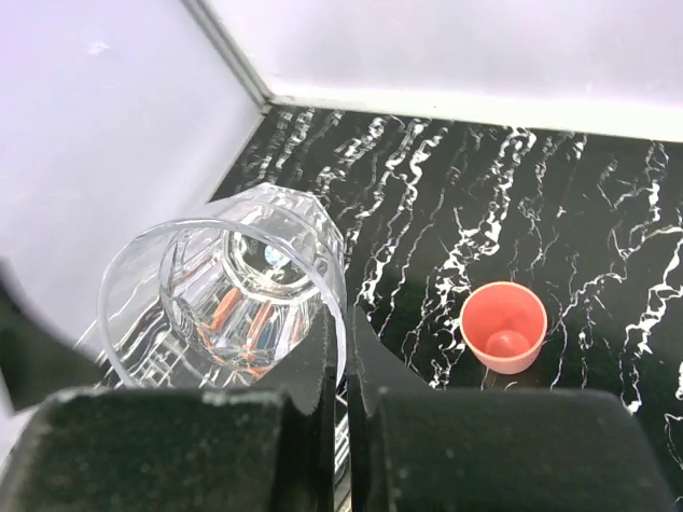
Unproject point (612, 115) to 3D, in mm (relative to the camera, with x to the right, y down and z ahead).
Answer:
(364, -188, 559)

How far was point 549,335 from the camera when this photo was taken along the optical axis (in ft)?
1.530

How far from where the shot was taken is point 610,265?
0.477 meters

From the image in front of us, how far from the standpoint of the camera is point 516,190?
0.570m

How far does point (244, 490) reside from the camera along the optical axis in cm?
3.0

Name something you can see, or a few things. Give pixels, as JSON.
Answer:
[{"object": "glass", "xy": [230, 290]}]

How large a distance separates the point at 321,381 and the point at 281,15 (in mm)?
749

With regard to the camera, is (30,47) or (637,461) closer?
(637,461)

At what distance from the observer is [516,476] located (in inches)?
1.16

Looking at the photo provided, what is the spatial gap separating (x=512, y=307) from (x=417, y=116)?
1.313 ft

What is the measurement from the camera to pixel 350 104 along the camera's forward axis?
0.783 meters

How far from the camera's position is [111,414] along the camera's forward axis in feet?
0.108

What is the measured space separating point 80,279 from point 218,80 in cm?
45.0

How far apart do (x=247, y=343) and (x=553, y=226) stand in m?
0.473

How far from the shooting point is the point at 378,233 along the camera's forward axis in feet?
2.044

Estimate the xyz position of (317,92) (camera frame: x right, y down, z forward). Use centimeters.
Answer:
(-4.7, -32.0, 82.8)

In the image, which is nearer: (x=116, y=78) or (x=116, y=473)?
(x=116, y=473)

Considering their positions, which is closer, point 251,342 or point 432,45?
point 251,342
